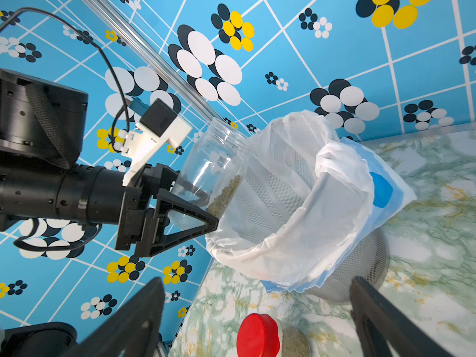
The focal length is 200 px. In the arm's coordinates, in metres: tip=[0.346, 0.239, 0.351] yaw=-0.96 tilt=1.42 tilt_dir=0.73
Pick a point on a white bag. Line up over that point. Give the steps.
White bag: at (299, 211)
Spot straight below the gripper: below the picture
Offset right in the picture: about 0.002 m
Offset up in the picture: about 0.097 m
Picture right, in the arm's axes = (cos(yaw), sin(yaw)) = (cos(-0.96), sin(-0.96)) = (0.574, -0.819)
Picture up, in the arm's axes = (-sin(yaw), cos(yaw)) = (0.819, 0.574)
Move = offset right * picture right + offset up * picture up = 0.002 * (0.574, -0.819) + 0.097 * (0.819, 0.574) = (0.081, 0.054) m
Goal = tip + move = (0.346, 0.239) + (0.081, 0.054) = (0.427, 0.293) m
Length of the move = sqrt(0.081^2 + 0.054^2) = 0.097 m
Lined up before moving (within 0.02 m)? 0.097 >= 0.02, so no
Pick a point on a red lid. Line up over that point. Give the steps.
Red lid: at (257, 337)
Spot straight below the gripper: below the picture
Offset right in the picture: about -0.168 m
Offset up in the picture: about 0.057 m
Picture right, in the arm's axes = (cos(yaw), sin(yaw)) = (cos(-0.96), sin(-0.96)) = (0.574, -0.819)
Picture up, in the arm's axes = (-sin(yaw), cos(yaw)) = (0.819, 0.574)
Move = offset right * picture right + offset up * picture up = -0.168 * (0.574, -0.819) + 0.057 * (0.819, 0.574) = (-0.050, 0.170) m
Goal = tip + move = (0.346, 0.239) + (-0.050, 0.170) = (0.296, 0.409) m
Length of the move = sqrt((-0.050)^2 + 0.170^2) = 0.177 m
Lined up before moving (within 0.02 m)? 0.177 >= 0.02, so no
